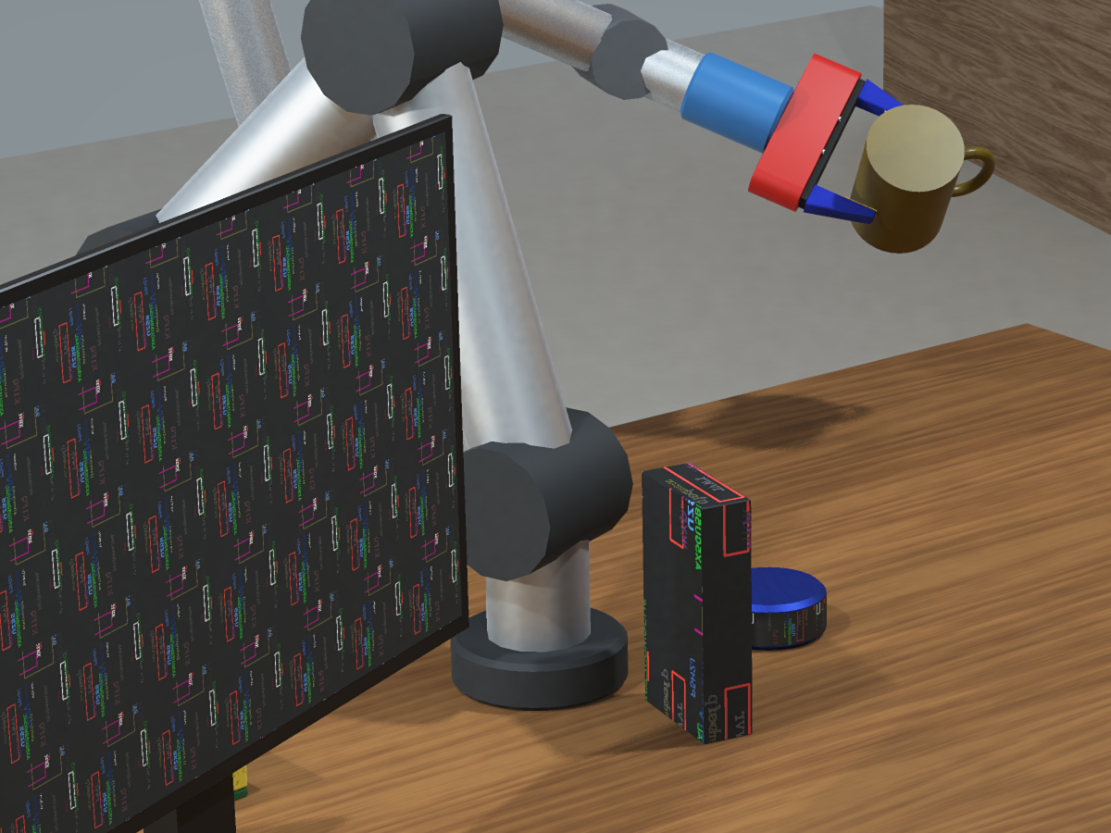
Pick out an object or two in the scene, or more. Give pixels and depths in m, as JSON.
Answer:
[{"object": "can", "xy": [786, 608], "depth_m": 2.483}]

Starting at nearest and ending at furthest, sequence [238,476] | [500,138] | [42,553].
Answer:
[42,553]
[238,476]
[500,138]

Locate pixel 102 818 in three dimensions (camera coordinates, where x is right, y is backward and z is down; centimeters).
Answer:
(-24.9, -190.5, 22.1)

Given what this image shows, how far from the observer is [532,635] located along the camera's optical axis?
240.6 cm

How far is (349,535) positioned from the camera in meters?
2.08

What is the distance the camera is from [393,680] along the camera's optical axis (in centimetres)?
245.7

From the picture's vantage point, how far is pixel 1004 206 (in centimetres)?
677.6

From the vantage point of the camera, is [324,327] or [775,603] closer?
[324,327]

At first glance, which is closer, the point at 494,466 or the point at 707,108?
the point at 494,466

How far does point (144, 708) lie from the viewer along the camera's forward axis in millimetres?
1925

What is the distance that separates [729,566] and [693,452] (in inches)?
24.17

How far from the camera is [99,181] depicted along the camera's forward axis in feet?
23.40

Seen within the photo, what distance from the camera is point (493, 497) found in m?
2.37

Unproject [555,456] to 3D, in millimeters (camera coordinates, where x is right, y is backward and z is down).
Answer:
(0, -2370, 28)

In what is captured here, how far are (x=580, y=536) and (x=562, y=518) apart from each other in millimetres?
36

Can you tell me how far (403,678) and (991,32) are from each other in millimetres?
4697

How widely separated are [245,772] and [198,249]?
1.601 ft

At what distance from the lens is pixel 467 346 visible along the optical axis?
236.4cm
